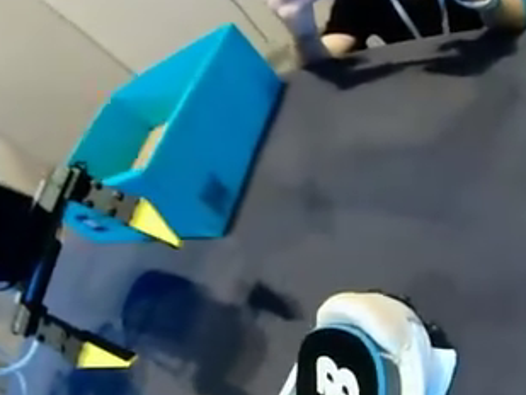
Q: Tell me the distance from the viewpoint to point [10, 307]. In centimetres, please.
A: Looks like 140.4 cm.
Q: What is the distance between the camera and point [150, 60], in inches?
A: Approximately 84.5 in.
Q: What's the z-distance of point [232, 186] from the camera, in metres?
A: The depth is 0.466 m.
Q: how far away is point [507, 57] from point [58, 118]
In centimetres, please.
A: approx 212.5 cm
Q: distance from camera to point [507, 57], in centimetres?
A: It's roughly 35.8 cm from the lens.
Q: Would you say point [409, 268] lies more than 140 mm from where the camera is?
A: yes
